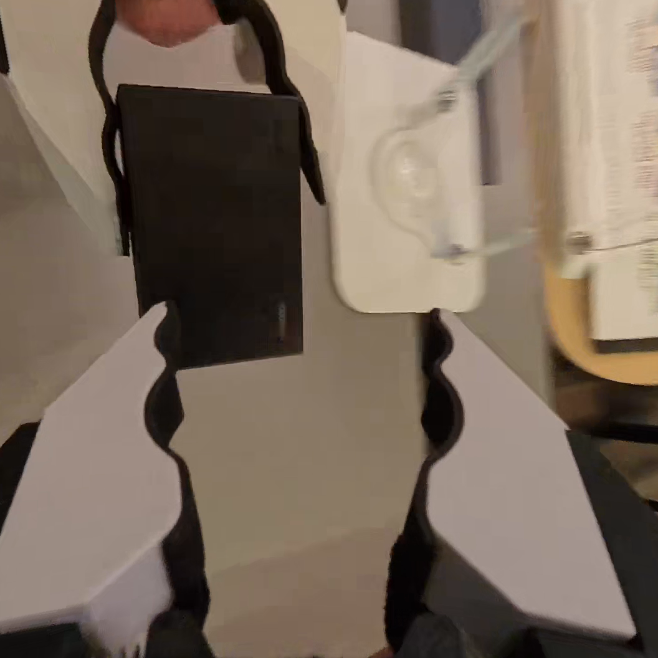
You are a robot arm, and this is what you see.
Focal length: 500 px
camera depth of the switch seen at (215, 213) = 0.15 metres
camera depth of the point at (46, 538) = 0.07 metres
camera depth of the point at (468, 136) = 0.50 metres
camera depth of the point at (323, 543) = 0.38 metres
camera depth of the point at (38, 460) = 0.08 metres
